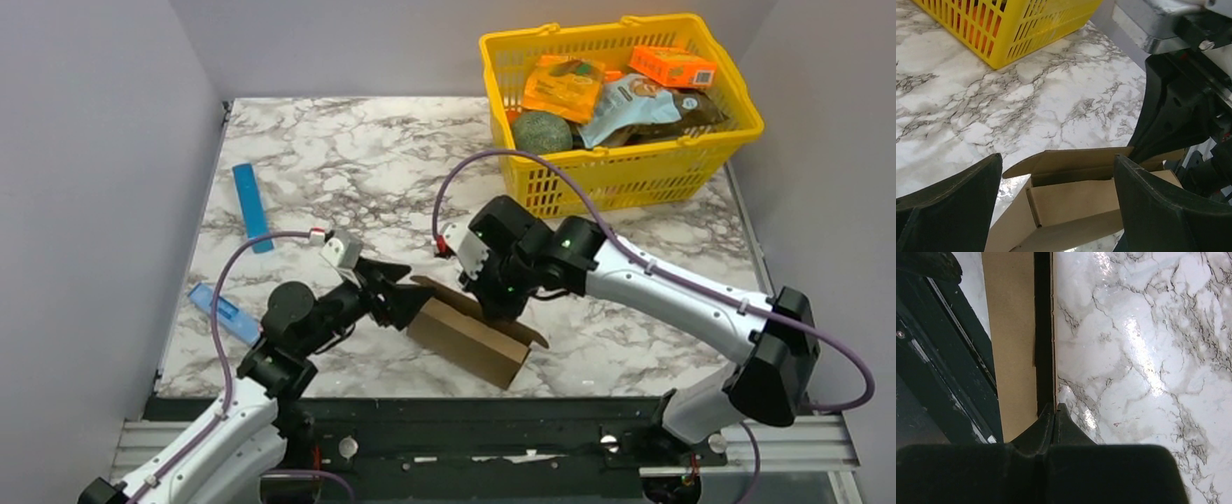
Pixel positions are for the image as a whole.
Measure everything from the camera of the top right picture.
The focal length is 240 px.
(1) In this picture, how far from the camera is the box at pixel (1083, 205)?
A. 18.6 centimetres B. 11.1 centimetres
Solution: A
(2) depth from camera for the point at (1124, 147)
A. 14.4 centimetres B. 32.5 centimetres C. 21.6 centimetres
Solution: C
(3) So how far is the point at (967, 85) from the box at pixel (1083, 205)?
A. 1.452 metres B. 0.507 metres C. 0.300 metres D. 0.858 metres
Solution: C
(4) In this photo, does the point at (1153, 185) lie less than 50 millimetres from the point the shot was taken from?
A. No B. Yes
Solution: A
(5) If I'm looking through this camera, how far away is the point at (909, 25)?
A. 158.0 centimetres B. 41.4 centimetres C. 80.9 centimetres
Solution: B
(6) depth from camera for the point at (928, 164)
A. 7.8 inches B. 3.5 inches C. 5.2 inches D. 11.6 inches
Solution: D
